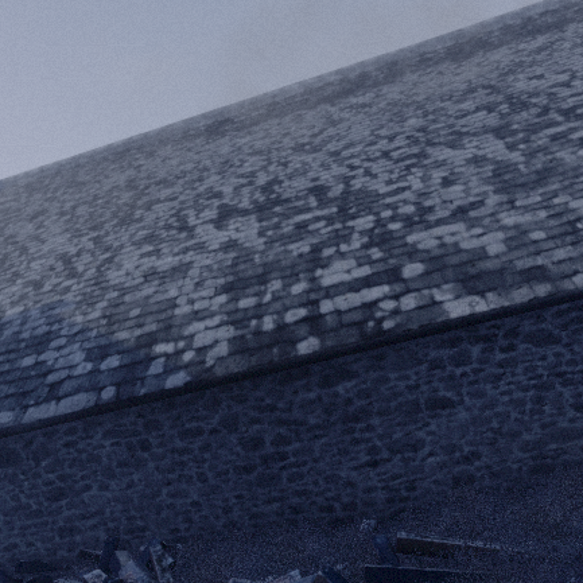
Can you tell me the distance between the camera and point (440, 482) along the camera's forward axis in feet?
19.5

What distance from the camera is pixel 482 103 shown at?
29.8ft

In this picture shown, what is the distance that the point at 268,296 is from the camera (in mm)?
7031

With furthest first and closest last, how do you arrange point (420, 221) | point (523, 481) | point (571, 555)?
point (420, 221) → point (523, 481) → point (571, 555)

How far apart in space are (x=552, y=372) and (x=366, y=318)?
2648 millimetres

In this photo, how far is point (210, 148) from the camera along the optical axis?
38.2 ft

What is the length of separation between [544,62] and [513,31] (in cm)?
206

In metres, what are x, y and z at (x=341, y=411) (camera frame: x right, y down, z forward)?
(0.75, 1.76, 6.16)

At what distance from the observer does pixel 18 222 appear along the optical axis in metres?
12.0

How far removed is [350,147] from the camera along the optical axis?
31.1 feet

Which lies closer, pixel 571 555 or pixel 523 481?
pixel 571 555

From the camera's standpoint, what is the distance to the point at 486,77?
32.1ft

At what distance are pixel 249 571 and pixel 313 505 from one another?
1254 mm

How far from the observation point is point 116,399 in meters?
6.64

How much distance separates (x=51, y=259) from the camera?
10057 millimetres

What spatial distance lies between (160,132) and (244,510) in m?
10.7

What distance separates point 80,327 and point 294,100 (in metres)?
8.03

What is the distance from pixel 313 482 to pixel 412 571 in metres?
2.16

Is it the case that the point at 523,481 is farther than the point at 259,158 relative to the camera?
No

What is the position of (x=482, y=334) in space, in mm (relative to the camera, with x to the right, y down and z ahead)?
(2645, 600, 5678)

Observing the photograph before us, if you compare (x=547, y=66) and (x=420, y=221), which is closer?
(x=420, y=221)

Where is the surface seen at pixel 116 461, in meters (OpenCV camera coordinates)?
(-2.72, 2.69, 6.94)

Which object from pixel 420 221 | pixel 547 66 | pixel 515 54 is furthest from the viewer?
pixel 515 54
